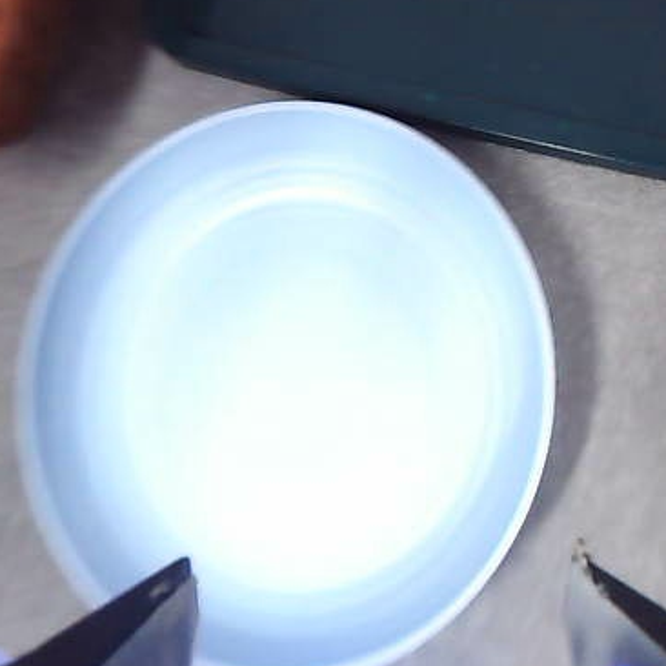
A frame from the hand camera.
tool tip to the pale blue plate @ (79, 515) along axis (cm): 17.5
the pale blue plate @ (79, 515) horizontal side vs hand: left
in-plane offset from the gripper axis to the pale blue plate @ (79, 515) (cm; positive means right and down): -11.9, 8.0
